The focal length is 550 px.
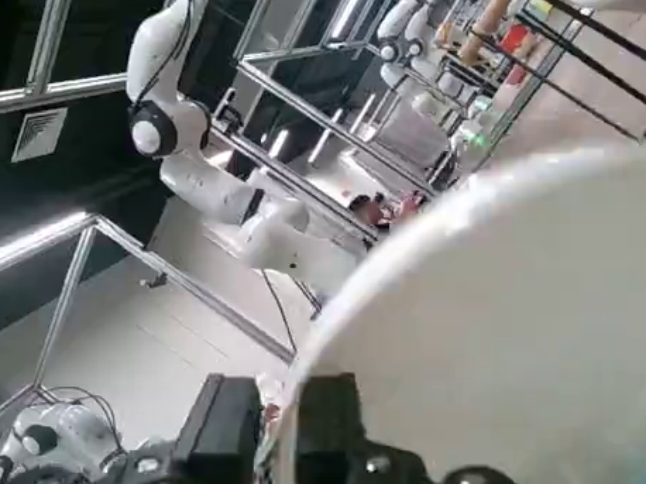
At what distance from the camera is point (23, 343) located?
4472mm

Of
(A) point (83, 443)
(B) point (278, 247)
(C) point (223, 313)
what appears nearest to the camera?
(B) point (278, 247)

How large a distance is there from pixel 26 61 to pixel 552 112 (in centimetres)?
361.3

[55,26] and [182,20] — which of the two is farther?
[55,26]

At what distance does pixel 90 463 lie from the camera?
1.74 metres

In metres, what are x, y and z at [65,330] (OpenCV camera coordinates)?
(-2.364, 0.815, 4.969)

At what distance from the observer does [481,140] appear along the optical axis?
2452 mm

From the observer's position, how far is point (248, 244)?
3.614ft

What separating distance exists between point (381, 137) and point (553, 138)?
4.84m

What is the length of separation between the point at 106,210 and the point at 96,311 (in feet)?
3.18

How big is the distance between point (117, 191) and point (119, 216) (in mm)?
418

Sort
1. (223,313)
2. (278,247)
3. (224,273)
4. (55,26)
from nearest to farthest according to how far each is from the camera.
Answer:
(278,247) → (55,26) → (223,313) → (224,273)

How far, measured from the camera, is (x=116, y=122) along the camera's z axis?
16.221 feet

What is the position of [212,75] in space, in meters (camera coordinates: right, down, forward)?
(-1.129, -1.698, 5.497)

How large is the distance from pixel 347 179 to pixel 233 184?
509.4cm

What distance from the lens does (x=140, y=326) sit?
5251 mm

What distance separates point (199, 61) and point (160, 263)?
149.95 inches

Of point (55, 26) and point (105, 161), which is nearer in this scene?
point (55, 26)

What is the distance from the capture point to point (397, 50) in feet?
8.91

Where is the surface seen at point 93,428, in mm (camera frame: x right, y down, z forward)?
(-746, 606, 1768)

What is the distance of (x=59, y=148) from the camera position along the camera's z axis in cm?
445.2

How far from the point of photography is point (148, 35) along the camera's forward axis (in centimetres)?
110.1

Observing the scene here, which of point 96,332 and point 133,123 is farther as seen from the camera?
point 96,332
